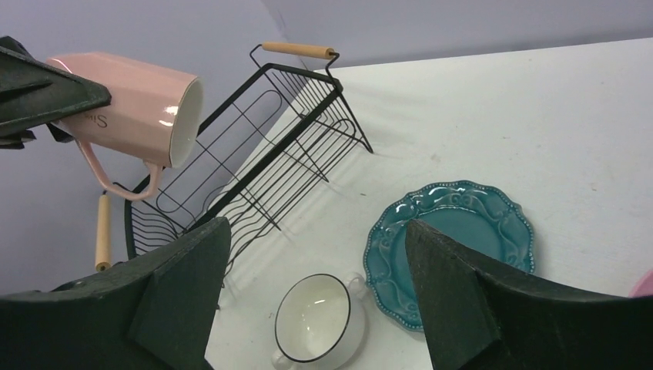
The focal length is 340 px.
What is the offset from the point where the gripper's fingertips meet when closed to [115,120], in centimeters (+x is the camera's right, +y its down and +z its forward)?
(-15.4, -6.6, 10.0)

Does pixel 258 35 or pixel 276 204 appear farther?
pixel 258 35

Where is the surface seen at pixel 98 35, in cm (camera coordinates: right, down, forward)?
(-43.0, -28.4, 63.1)

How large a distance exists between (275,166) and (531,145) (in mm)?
497

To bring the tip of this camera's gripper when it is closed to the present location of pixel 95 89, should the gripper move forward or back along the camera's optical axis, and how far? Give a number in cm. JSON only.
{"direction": "forward", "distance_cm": 9.3}

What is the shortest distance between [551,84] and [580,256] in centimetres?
28.8

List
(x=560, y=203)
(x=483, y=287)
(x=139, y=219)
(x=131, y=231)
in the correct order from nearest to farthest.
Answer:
1. (x=483, y=287)
2. (x=560, y=203)
3. (x=131, y=231)
4. (x=139, y=219)

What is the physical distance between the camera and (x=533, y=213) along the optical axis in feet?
1.299

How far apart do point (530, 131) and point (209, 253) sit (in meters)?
0.492

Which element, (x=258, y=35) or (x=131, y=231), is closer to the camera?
(x=131, y=231)

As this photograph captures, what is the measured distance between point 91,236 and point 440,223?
67.1cm

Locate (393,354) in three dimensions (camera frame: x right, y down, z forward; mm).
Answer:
(79, 193, 378)

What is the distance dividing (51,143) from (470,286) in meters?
0.757

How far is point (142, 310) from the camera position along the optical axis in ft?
0.249

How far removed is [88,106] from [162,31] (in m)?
0.565

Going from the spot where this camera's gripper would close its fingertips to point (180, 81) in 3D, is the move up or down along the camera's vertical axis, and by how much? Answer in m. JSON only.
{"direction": "up", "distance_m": 0.100}

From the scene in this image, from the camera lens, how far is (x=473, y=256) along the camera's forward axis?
0.099 meters

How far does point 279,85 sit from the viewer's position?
35.89 inches

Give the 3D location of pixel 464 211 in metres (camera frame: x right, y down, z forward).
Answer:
(0.183, 0.035, 0.434)

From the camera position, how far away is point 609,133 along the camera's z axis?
0.409 meters

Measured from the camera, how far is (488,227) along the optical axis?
0.405 m

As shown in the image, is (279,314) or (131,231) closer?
(279,314)

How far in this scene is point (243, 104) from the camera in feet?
2.818

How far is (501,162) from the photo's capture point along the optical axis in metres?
0.462

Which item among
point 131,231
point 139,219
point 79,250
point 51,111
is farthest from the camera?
point 139,219

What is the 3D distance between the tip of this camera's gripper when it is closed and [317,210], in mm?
445

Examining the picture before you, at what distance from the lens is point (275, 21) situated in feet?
2.914
